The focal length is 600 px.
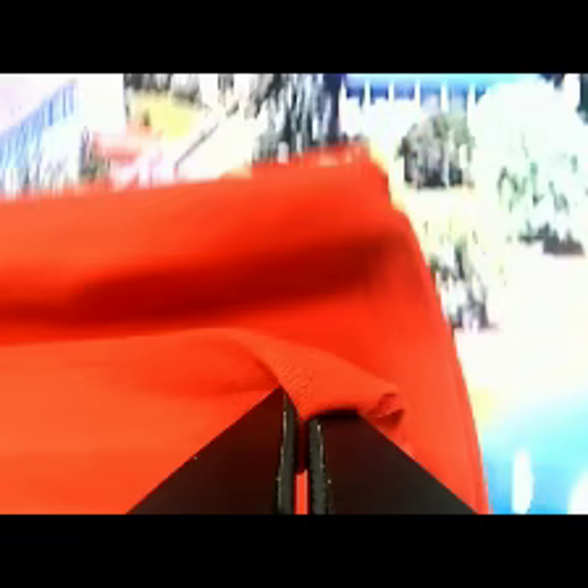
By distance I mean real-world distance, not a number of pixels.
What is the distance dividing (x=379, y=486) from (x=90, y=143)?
18.2 centimetres

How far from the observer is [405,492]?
0.11 metres

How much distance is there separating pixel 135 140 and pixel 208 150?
31mm

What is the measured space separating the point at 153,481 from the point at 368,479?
0.09 metres

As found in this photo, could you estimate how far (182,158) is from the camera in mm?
222

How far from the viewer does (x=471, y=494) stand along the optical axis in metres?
0.16

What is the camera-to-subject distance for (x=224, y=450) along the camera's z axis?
0.13 m

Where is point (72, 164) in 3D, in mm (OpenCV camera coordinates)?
(-72, -64, 237)

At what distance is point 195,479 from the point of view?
0.11 m

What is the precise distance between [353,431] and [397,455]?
0.02m

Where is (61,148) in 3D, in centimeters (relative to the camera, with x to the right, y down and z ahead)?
(-7.7, -7.1, 23.9)

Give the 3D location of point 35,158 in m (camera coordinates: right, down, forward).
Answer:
(-0.089, -0.068, 0.243)

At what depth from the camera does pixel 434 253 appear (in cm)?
19.6

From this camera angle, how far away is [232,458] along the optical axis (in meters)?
0.12

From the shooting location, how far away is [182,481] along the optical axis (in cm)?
11.3

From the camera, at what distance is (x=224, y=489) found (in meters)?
0.11
